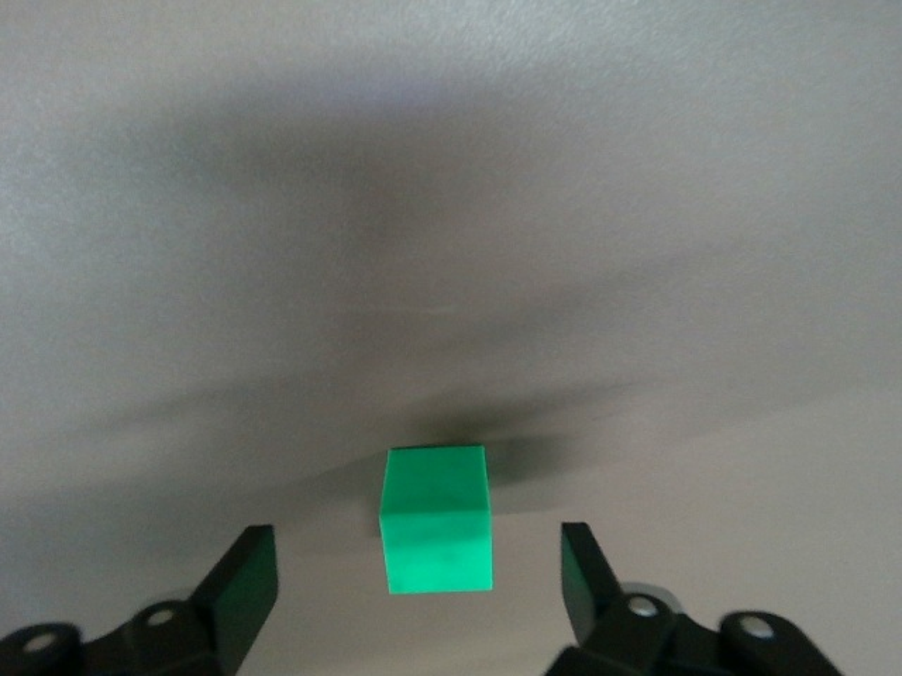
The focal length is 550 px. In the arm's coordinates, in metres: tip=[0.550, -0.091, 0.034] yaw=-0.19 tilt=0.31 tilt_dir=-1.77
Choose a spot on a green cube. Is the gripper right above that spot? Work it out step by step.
Green cube: pixel (440, 517)
Spot straight below the gripper: (420, 515)
Gap right in the picture ≈ 0.007 m
Gap up in the picture ≈ 0.001 m
Picture right, in the arm's axes = (cos(yaw), sin(yaw)) = (cos(-0.19), sin(-0.19)) = (0.982, -0.189)
Picture up, in the arm's axes = (-sin(yaw), cos(yaw)) = (0.189, 0.982)
Move = gap right × picture right + gap up × picture up = 0.007 × (0.982, -0.189) + 0.001 × (0.189, 0.982) = (0.007, 0.000) m
Target = tip + move = (0.550, -0.091) + (0.007, 0.000) = (0.557, -0.091) m
Length of the move = √(0.007² + 0.000²) = 0.007 m
Lined up (within 0.02 m)? 0.007 < 0.02, so yes
